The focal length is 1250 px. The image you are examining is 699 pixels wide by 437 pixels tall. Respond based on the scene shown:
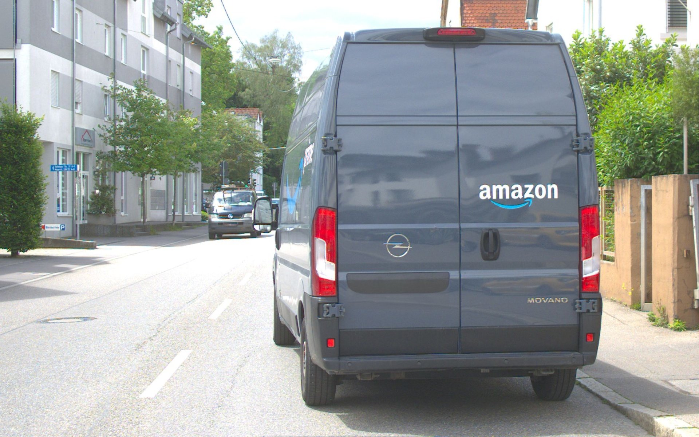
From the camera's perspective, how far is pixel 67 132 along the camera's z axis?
48.0 meters

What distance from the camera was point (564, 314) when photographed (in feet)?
27.2

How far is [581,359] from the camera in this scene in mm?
8337

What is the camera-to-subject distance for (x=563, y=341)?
8281 millimetres

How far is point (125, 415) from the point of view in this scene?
9005 mm

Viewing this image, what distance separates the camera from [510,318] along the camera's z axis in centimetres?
836

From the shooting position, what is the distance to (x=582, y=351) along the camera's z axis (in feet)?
27.3

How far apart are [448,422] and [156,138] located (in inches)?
1766

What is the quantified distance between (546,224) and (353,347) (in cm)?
154

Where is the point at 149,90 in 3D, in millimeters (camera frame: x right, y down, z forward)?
(-8444, -5264, 53401)

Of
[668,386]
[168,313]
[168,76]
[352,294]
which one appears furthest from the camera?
[168,76]

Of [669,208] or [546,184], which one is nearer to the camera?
[546,184]

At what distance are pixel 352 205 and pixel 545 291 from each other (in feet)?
4.63

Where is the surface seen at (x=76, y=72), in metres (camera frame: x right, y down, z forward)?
(-10.65, -5.53, 49.07)

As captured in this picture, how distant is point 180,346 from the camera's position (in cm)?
1302

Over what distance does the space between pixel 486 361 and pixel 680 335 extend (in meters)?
5.70

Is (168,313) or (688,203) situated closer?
(688,203)

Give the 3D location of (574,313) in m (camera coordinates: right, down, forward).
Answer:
(1.51, 0.66, 8.31)

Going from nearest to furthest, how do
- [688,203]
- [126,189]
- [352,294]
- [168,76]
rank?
[352,294] → [688,203] → [126,189] → [168,76]

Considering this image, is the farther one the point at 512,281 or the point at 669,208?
the point at 669,208

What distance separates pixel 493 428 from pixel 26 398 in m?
3.73

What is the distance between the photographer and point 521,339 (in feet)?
27.1

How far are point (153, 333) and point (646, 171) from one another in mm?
6546
